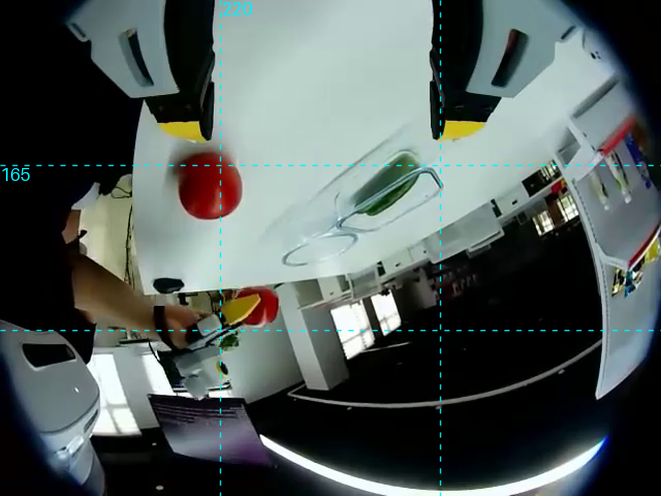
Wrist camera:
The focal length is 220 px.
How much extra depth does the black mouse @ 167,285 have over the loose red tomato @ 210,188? 11.9 inches
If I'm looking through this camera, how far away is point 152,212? 9.6 inches
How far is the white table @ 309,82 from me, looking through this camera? 6.5 inches
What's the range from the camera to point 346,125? 9.3 inches
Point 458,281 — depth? 134.0 inches
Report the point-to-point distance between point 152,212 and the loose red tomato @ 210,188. 6.0 inches
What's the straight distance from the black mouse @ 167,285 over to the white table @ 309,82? 23.4 inches
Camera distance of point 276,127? 8.2 inches
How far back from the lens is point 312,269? 36.3 inches
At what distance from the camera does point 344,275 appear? 126.8 inches
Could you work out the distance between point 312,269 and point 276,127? 29.4 inches
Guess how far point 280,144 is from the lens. 9.3 inches
